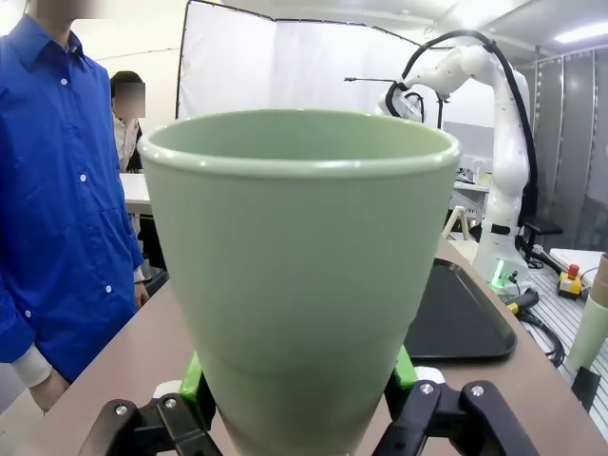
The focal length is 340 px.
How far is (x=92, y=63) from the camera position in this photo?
1.777 ft

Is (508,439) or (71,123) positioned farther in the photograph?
(71,123)

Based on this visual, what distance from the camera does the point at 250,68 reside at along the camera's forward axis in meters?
2.812

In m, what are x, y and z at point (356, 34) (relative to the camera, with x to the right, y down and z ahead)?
(0.526, -1.825, 2.757)

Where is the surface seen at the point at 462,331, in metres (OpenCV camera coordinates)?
(0.223, 0.132, 0.424)

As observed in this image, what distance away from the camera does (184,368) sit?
0.335 m

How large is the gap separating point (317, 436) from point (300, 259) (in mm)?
68

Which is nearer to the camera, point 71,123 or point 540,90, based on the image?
point 71,123

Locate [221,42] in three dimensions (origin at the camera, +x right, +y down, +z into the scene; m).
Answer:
(-0.659, -1.642, 2.581)

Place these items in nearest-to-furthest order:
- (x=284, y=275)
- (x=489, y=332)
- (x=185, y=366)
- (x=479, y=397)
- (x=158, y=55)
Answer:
1. (x=284, y=275)
2. (x=479, y=397)
3. (x=185, y=366)
4. (x=489, y=332)
5. (x=158, y=55)

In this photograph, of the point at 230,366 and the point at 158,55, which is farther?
the point at 158,55

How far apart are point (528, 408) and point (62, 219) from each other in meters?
0.688

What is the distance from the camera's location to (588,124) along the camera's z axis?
2274 mm

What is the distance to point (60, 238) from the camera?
46.8 cm

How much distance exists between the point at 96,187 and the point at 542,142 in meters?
4.134

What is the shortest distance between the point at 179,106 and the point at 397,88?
2150 millimetres

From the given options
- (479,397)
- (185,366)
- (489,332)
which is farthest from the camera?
(489,332)

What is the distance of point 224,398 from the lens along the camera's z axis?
9.3 cm

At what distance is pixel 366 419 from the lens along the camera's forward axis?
0.346ft

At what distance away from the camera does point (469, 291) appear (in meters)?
0.545

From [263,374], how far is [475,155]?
8.396 ft

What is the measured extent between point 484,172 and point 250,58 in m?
2.165

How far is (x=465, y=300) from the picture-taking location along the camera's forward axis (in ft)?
1.688
